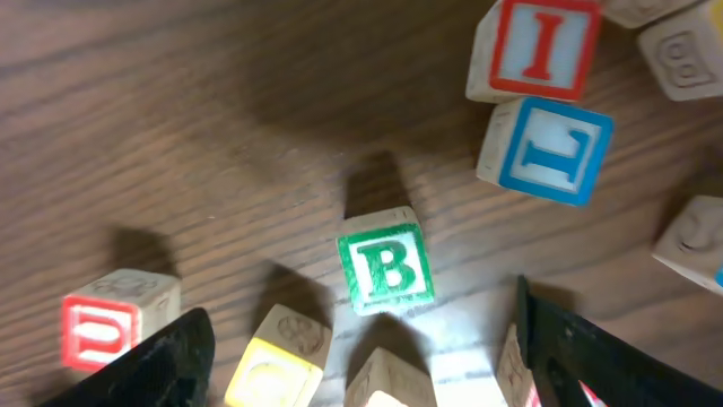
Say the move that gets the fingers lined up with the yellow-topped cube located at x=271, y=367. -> left: 1.3 inches, down: 1.7 inches
